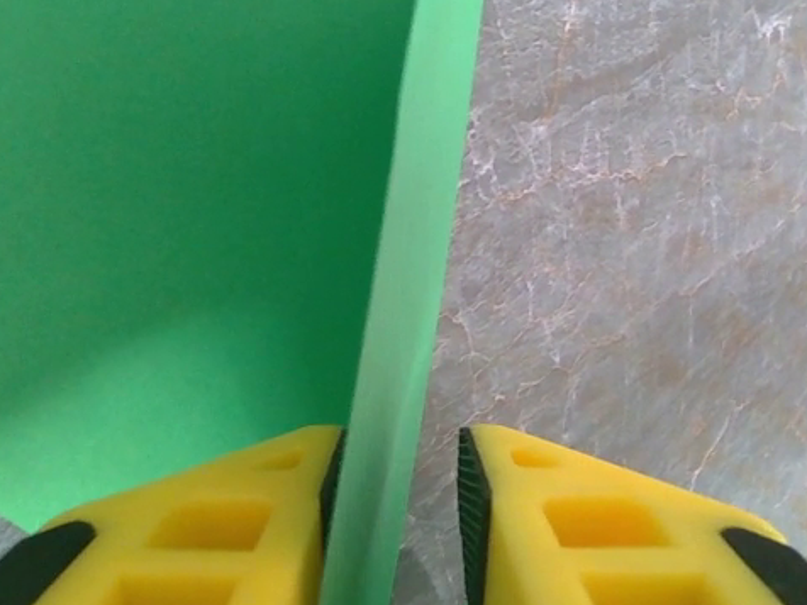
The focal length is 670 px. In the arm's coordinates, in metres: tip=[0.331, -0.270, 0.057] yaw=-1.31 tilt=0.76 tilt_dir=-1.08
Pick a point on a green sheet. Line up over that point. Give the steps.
Green sheet: pixel (180, 112)
Where the gripper would land: (263, 358)
Gap right in the image ≈ -0.009 m
Gap up in the image ≈ 0.046 m
Image right, in the arm's axes = (cos(yaw), sin(yaw)) = (cos(-1.31), sin(-1.31)) = (0.258, -0.966)
Image up, in the arm's axes = (-sin(yaw), cos(yaw)) = (0.966, 0.258)
Move = gap right × image right + gap up × image up = -0.009 × (0.258, -0.966) + 0.046 × (0.966, 0.258) = (0.042, 0.021) m
Target = tip + move = (0.331, -0.270) + (0.042, 0.021) = (0.373, -0.249) m
Distance to move = √(0.042² + 0.021²) = 0.047 m
Already lined up (within 0.02 m)? 0.047 ≥ 0.02, so no
